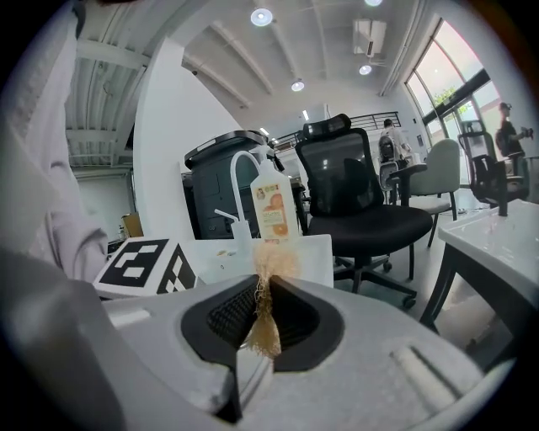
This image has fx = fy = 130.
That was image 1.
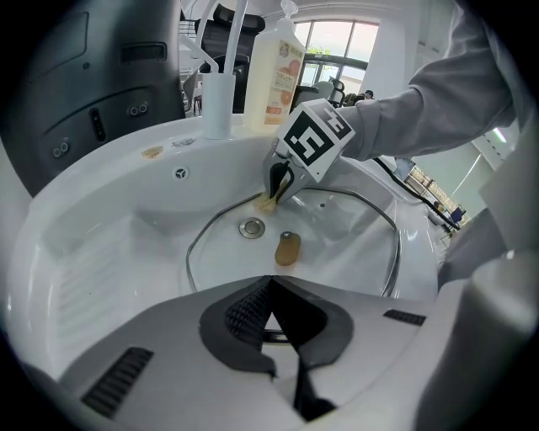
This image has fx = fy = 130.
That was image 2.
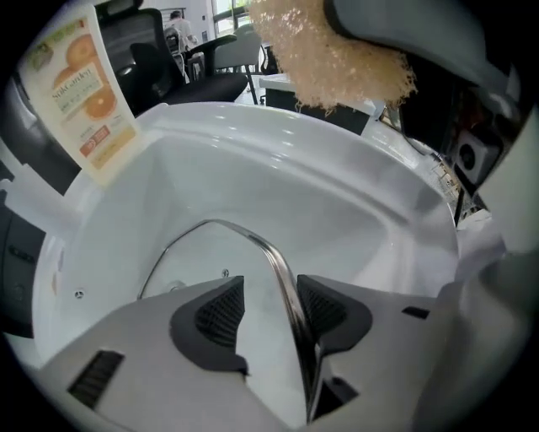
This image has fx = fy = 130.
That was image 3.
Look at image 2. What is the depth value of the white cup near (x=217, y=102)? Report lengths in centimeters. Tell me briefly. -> It's roughly 16.0 centimeters from the lens.
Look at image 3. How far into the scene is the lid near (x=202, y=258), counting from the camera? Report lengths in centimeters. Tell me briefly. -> 20.5 centimeters, roughly.
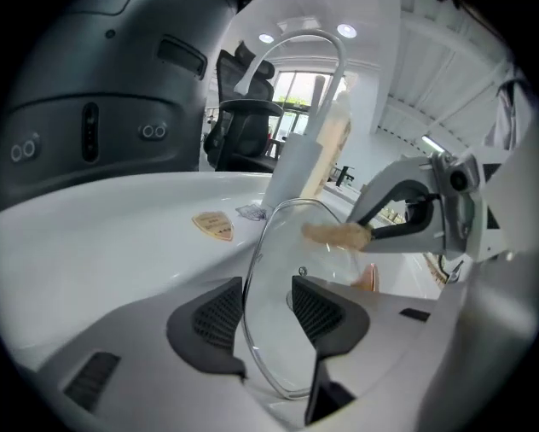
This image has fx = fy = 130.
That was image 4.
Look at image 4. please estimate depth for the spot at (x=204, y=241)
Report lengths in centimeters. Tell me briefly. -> 10.1 centimeters, roughly.
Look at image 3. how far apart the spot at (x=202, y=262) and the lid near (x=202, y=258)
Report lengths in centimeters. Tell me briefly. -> That's roughly 0.6 centimeters.
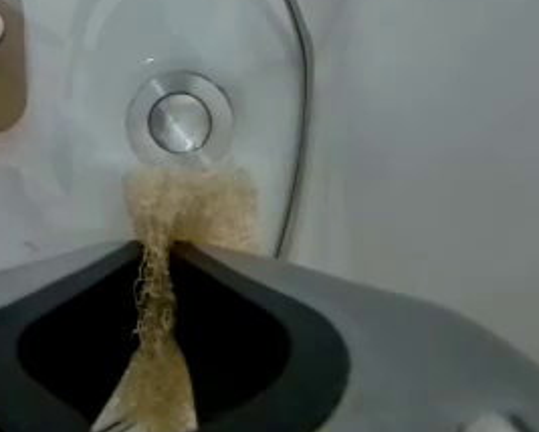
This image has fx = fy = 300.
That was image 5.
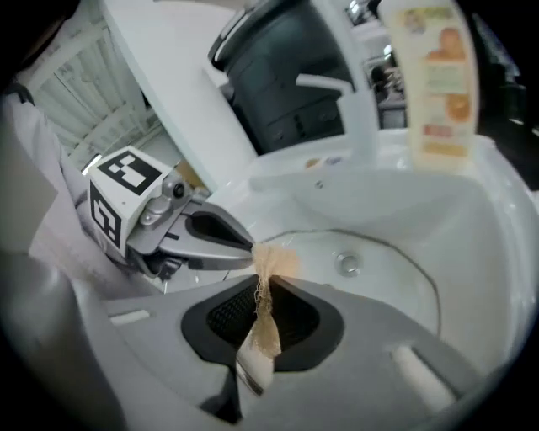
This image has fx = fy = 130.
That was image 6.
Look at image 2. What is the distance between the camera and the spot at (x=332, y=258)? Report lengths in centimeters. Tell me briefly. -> Close to 24.2 centimeters.
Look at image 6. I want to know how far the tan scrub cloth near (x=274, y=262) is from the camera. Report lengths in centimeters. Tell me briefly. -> Close to 11.2 centimeters.
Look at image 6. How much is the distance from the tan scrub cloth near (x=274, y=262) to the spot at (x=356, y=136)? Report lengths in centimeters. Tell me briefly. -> About 22.7 centimeters.
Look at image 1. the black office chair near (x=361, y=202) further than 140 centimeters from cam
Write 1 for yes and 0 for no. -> 0
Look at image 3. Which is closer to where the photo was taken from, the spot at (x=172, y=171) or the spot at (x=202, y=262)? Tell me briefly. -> The closer one is the spot at (x=172, y=171).
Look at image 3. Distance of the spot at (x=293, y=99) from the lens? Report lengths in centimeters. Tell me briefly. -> Close to 34.4 centimeters.
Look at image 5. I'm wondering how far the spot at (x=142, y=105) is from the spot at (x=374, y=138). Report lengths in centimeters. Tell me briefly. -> My estimate is 11.6 centimeters.
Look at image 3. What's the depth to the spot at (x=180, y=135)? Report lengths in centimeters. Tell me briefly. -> It's roughly 13.1 centimeters from the lens.
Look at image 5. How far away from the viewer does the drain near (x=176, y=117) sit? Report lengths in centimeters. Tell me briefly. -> 15.4 centimeters, roughly.
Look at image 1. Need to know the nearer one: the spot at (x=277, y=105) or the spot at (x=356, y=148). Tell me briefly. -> The spot at (x=356, y=148) sits closer.
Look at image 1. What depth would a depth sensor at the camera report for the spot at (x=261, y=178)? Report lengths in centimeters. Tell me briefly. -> It's roughly 31.7 centimeters from the lens.
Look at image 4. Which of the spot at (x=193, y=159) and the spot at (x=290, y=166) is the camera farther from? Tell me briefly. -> The spot at (x=193, y=159) is the more distant one.
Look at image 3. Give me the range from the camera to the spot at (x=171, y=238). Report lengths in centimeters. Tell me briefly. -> Roughly 20.8 centimeters from the viewpoint.
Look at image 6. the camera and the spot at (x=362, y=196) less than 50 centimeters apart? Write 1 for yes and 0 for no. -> 1
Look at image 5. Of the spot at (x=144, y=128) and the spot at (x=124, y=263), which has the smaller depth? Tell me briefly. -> The spot at (x=124, y=263) is closer.
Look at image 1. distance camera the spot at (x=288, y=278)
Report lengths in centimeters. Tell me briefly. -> That's 9.7 centimeters.
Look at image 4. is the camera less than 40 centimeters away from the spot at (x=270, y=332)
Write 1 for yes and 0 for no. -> 1
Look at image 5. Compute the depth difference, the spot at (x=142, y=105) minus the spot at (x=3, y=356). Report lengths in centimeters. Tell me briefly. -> 10.5 centimeters more distance.
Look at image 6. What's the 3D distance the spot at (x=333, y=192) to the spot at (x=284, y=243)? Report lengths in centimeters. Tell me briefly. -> They're about 17.2 centimeters apart.
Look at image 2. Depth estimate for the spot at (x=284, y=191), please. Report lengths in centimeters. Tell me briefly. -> I'd say 25.4 centimeters.
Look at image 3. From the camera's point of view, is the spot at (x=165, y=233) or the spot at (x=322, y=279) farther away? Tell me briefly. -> That would be the spot at (x=165, y=233).
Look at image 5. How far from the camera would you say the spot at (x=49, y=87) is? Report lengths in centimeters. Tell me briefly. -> 12.5 centimeters, roughly.
